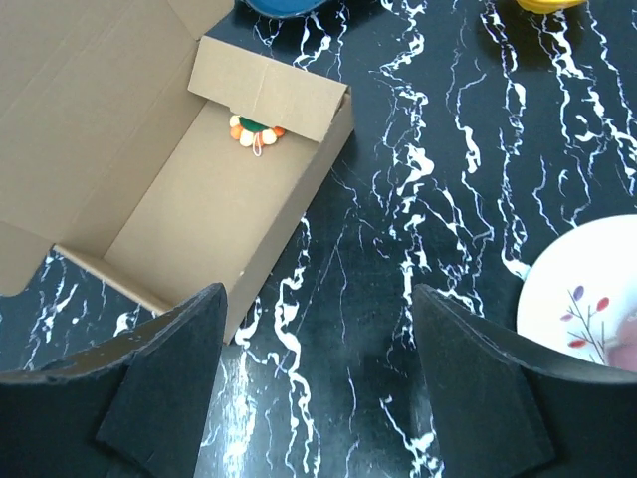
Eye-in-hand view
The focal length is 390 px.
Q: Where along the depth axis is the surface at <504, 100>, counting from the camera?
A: Depth: 402 millimetres.
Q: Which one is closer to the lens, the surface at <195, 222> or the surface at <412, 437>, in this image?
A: The surface at <412, 437> is nearer the lens.
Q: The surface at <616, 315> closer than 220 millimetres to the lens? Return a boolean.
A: False
